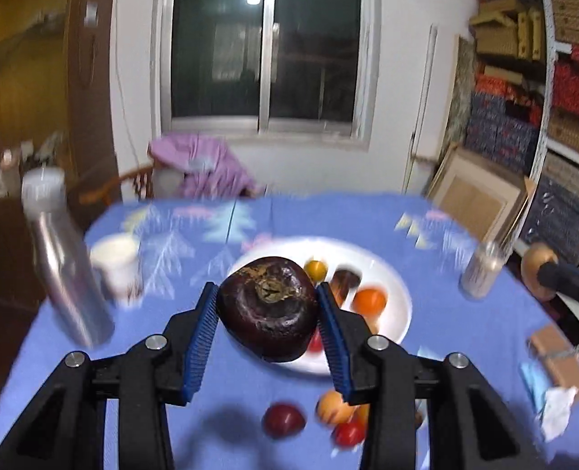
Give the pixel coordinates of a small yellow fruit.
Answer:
(315,269)

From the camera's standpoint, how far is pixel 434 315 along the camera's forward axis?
38.9 centimetres

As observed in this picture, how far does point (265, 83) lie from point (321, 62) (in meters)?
0.343

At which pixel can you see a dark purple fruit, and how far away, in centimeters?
(270,308), 10.9 centimeters

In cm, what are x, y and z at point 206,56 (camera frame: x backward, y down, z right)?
(-122.7, -96.2, -43.2)

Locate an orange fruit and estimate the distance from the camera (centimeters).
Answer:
(370, 301), 35.5 centimeters

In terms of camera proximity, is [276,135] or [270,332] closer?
[270,332]

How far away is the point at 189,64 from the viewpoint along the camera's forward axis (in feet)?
4.048

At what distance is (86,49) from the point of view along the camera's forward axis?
2.373ft

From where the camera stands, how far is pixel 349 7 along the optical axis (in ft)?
3.771

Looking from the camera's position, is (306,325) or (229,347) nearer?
(306,325)

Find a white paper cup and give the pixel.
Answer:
(118, 269)

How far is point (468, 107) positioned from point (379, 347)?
1.902 metres

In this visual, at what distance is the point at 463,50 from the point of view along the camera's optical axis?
3.798ft

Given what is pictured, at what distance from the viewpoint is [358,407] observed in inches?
9.44

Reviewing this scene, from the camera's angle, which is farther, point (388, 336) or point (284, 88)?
point (284, 88)

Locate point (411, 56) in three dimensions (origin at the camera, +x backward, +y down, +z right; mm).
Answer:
(-1217, -981, 709)

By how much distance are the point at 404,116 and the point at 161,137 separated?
51.23 inches

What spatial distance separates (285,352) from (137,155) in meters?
1.507

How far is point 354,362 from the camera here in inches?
2.91

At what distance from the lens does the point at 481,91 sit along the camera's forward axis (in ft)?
4.028

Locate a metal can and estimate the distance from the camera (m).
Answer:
[483,269], 0.391 m
